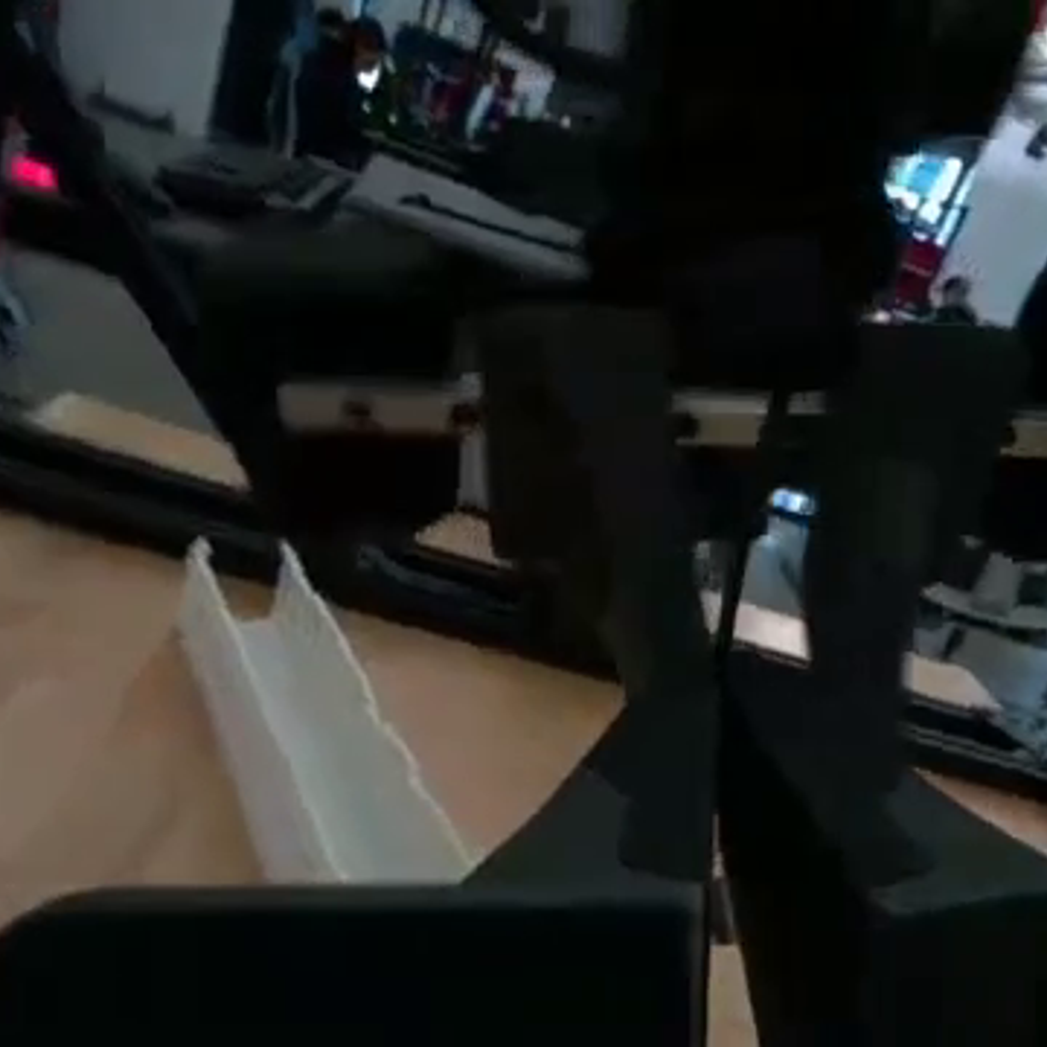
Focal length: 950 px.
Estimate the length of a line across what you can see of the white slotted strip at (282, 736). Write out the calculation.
True size ≈ 6.5 cm
Edges: (228, 768), (371, 685)
Apparent size = √((371 − 228)² + (768 − 685)²) = 165 px
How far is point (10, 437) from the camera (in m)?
0.517
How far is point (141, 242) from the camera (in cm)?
45.4
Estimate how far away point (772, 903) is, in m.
0.078
